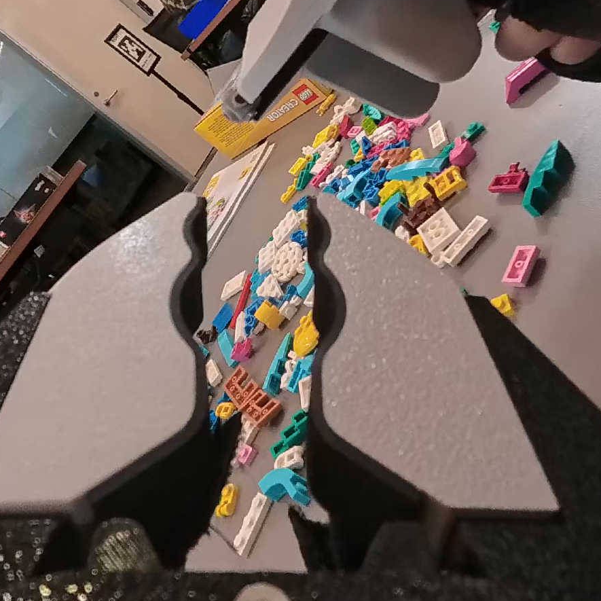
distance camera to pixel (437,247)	24.6 cm.
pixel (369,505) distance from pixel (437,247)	18.6 cm.
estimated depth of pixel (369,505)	7.4 cm.
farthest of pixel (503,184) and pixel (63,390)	Pixel (503,184).
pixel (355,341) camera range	8.7 cm.
